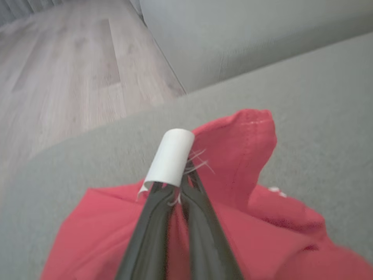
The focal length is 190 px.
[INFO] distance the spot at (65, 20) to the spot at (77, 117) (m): 1.729
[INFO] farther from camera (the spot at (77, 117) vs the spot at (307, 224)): spot at (77, 117)
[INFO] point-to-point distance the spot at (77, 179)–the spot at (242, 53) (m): 0.441
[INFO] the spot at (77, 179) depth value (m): 0.227
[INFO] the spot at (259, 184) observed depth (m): 0.186
